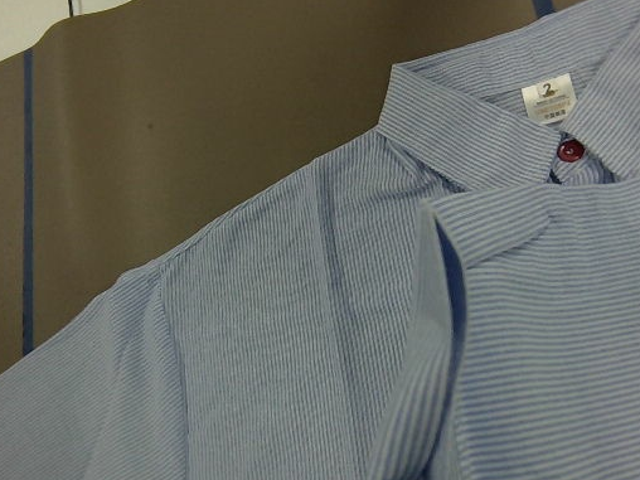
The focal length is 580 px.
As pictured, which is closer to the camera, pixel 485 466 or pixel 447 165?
pixel 485 466

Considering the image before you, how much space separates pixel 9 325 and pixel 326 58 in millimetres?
307

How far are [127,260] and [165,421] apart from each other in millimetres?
115

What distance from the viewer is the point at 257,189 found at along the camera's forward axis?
38.1cm

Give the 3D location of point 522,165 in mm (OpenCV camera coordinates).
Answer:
(109, -40, 313)

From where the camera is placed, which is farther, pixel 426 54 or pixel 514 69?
pixel 426 54

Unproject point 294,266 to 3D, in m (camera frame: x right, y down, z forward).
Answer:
(-0.016, 0.016, 0.359)

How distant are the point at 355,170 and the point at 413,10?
108 millimetres

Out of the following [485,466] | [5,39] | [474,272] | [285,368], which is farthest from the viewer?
[5,39]

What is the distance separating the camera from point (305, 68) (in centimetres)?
38.5

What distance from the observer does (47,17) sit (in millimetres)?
664

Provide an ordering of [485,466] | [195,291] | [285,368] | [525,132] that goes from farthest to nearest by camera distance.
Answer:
1. [195,291]
2. [285,368]
3. [525,132]
4. [485,466]

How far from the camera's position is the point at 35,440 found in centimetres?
40.7

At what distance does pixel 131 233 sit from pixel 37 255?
88mm

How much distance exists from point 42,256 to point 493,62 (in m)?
0.35

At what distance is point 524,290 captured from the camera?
11.26 inches

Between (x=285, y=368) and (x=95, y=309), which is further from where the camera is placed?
(x=95, y=309)

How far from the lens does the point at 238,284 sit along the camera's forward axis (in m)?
0.37

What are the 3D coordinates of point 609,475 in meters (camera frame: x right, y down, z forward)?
(0.131, 0.106, 0.263)

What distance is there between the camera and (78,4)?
2.125ft

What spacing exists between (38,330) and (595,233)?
0.38 metres

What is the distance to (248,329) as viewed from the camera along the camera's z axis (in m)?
0.36

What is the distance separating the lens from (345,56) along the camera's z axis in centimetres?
37.5
